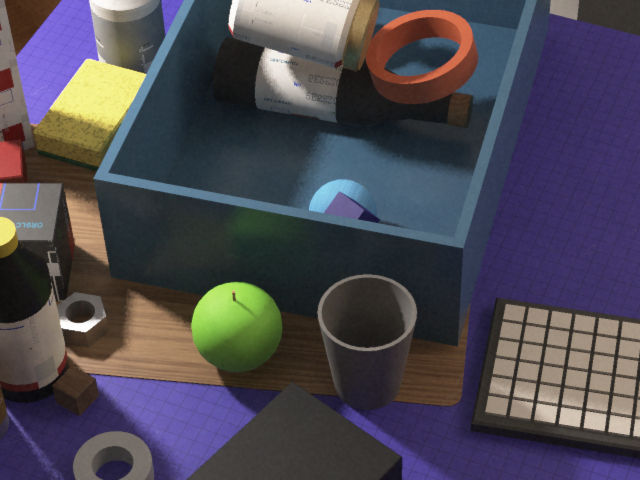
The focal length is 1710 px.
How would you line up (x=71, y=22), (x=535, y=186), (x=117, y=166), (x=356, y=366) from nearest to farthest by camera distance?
1. (x=356, y=366)
2. (x=117, y=166)
3. (x=535, y=186)
4. (x=71, y=22)

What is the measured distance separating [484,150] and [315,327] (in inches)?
7.90

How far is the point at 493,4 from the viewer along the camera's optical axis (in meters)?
1.628

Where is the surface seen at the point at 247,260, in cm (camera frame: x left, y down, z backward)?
(5.9, 1.7, -138.2)

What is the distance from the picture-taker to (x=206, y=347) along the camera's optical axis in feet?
4.404

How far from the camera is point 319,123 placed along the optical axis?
5.128 feet

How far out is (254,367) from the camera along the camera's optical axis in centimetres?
135.7

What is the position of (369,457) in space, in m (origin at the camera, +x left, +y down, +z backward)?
(-0.037, 0.163, -1.282)

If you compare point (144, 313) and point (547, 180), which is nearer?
point (144, 313)

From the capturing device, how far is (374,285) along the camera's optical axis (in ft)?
4.357

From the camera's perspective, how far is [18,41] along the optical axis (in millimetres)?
2781

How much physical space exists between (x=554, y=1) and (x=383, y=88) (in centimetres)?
141.3

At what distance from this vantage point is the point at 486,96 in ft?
5.188

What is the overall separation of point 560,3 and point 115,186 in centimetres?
160.9

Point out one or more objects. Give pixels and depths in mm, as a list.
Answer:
- cube (75,390): 1340 mm
- bottle (319,90): 1523 mm

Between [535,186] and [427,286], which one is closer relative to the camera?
[427,286]

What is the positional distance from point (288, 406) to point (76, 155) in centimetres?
35.1

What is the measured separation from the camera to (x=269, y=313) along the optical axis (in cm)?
134.5
